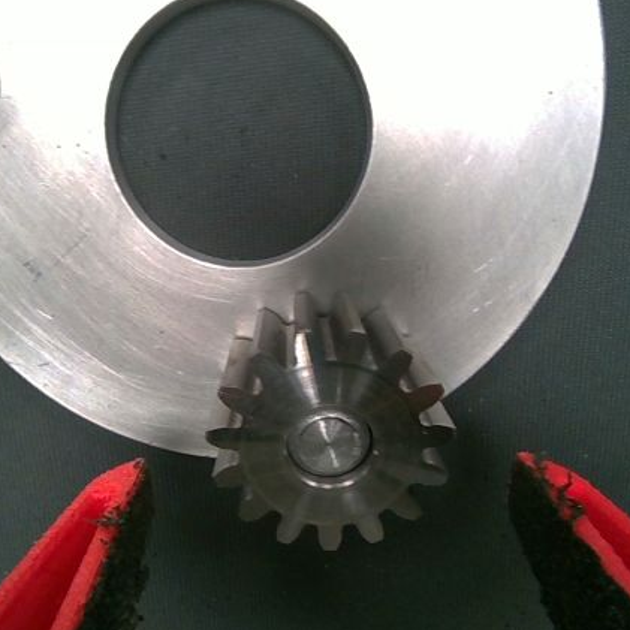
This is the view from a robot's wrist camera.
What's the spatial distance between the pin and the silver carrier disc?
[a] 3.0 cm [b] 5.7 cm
b
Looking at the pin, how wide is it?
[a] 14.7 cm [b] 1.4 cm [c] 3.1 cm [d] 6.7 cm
b
